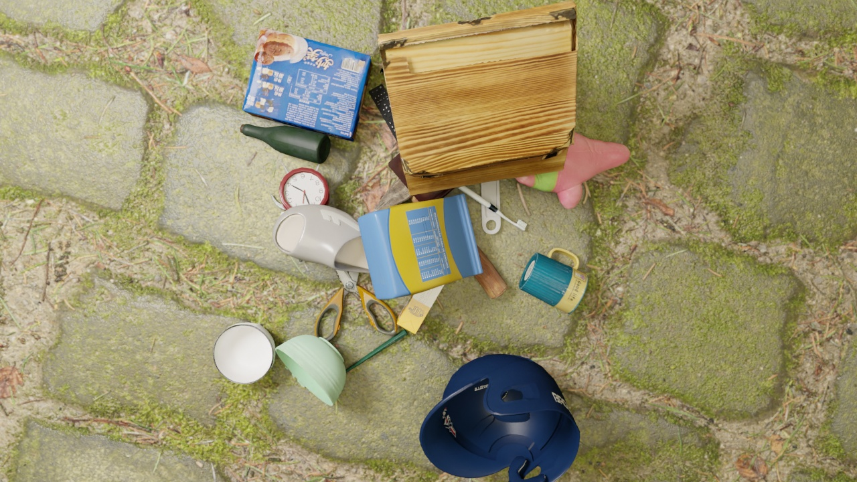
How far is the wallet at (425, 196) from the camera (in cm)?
113.7
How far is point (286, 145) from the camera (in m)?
1.11
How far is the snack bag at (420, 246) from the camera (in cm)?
109.8
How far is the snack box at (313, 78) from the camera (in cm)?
113.0
